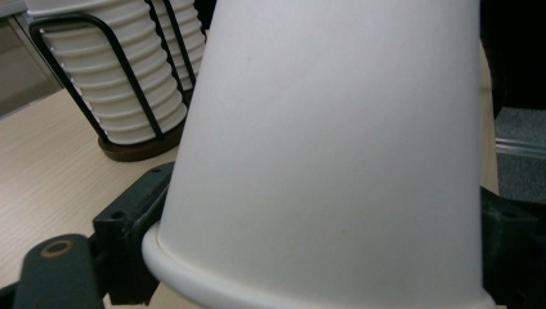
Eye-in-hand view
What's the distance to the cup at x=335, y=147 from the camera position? around 0.053 metres
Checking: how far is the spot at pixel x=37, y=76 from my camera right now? around 1.355 metres
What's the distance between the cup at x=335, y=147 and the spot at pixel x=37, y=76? around 1.786 metres
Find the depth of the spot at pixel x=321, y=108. around 0.054 metres
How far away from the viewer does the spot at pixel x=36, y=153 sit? around 0.319 metres
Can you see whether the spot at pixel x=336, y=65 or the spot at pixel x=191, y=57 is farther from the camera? the spot at pixel x=191, y=57
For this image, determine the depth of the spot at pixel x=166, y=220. around 0.068 metres
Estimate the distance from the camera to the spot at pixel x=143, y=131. around 0.266 metres
